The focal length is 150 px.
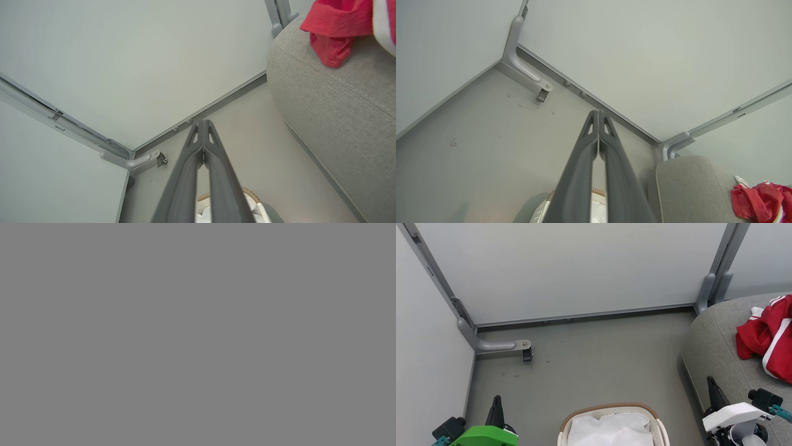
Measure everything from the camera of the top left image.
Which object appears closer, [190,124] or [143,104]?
[143,104]

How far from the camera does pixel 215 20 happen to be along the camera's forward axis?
53.8 cm

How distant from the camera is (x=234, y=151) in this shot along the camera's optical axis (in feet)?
1.990

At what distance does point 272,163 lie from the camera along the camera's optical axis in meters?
0.495

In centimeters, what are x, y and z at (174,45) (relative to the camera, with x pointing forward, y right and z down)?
(57.5, -8.8, -25.2)

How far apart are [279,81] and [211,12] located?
1.185 feet

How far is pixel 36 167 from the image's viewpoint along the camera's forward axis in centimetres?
49.1

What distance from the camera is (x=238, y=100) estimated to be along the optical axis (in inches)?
30.29

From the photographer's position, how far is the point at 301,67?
0.850ft

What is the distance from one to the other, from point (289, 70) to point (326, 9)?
126 millimetres

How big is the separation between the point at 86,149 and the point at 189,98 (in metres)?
0.518

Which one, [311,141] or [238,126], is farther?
[238,126]

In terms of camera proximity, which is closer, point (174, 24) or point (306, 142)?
point (306, 142)

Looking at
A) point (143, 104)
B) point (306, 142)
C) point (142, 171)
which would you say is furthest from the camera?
point (142, 171)

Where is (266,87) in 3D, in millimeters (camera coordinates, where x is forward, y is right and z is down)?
(712, 323, -115)

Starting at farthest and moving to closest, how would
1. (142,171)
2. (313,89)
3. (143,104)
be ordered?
(142,171) > (143,104) > (313,89)

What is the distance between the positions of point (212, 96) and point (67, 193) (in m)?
0.693

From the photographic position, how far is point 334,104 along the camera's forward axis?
20.5 cm

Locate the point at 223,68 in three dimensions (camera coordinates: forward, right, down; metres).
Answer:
(0.653, 0.108, -0.185)

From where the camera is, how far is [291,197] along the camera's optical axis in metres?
0.412

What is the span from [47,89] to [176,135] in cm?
62.8

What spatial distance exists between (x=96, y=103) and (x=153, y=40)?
1.317ft

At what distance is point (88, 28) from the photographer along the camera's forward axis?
0.502m
